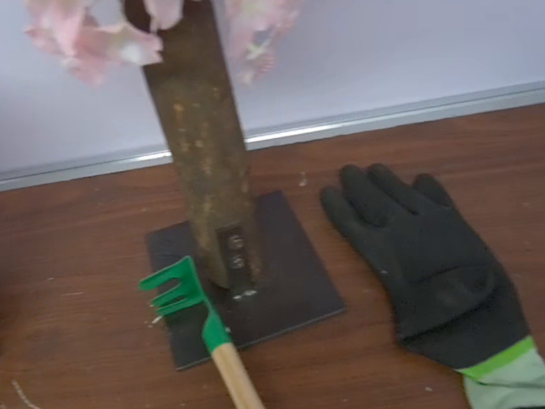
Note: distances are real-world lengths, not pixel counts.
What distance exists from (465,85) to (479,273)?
238mm

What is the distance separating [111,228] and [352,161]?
262mm

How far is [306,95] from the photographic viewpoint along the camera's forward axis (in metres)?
0.536

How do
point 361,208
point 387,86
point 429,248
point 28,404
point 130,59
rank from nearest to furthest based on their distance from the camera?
1. point 130,59
2. point 28,404
3. point 429,248
4. point 361,208
5. point 387,86

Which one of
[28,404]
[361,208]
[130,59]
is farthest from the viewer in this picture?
[361,208]

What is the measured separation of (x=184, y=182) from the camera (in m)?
0.318

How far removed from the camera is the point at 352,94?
21.48 inches

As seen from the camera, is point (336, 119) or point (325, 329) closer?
point (325, 329)

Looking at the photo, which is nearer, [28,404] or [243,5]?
[243,5]

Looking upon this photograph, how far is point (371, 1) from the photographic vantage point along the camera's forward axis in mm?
483

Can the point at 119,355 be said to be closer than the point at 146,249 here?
Yes

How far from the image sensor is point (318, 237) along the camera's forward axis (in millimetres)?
459

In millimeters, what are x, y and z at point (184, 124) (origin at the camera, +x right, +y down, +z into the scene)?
(-54, -45, 284)

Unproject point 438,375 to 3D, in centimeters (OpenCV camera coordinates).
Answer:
(11.4, 11.4, 36.2)

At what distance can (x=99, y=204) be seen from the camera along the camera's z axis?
1.668 ft

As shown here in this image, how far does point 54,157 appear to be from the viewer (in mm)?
539

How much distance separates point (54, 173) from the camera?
1.786 feet

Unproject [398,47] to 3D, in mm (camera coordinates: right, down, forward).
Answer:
(120, -145, 518)

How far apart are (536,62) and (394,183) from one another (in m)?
0.210

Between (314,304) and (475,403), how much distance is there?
0.126m

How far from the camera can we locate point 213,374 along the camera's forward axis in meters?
0.365

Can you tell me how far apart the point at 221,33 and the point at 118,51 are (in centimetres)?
9.6

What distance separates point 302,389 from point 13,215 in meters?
0.371
